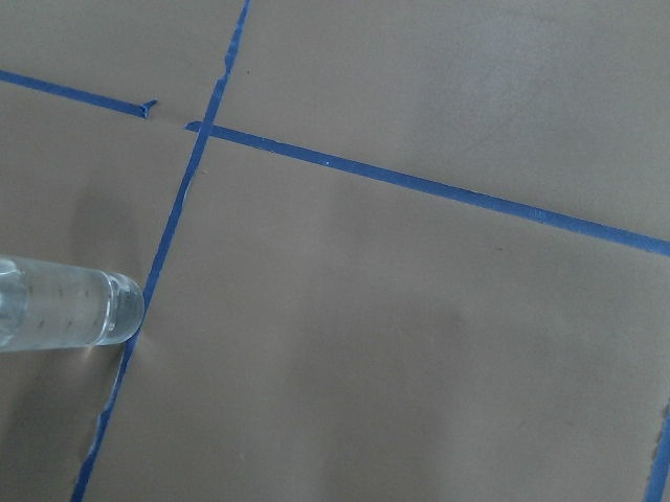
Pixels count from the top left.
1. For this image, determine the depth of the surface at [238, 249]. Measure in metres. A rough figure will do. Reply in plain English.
Measured from the camera, the surface at [238, 249] is 0.40 metres away.
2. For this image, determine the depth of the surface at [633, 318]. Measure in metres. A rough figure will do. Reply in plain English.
Measured from the camera, the surface at [633, 318] is 0.34 metres away.
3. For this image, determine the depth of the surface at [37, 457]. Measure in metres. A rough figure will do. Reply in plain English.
Measured from the camera, the surface at [37, 457] is 0.41 metres away.
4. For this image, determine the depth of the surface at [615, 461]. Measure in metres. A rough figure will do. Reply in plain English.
Measured from the camera, the surface at [615, 461] is 0.33 metres away.
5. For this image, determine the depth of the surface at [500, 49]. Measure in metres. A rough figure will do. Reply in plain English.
Measured from the camera, the surface at [500, 49] is 0.38 metres away.
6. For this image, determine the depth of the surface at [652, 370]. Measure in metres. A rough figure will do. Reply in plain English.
Measured from the camera, the surface at [652, 370] is 0.34 metres away.
